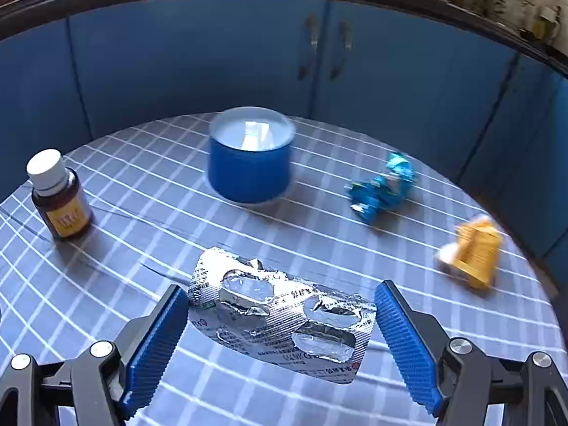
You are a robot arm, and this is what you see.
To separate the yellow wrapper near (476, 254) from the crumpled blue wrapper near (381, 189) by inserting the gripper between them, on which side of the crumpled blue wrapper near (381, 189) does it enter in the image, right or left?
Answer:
Right.
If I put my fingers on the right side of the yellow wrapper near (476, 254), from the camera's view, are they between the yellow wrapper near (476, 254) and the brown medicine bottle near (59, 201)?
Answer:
No.
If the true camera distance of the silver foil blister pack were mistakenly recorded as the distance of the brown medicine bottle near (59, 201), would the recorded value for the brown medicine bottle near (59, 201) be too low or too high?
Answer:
Too low.
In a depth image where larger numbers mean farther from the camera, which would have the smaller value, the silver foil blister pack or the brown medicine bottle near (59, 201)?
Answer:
The silver foil blister pack.
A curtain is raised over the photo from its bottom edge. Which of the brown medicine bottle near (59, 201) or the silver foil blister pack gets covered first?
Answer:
The silver foil blister pack.
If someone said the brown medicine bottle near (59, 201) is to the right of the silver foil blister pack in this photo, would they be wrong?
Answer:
Yes.
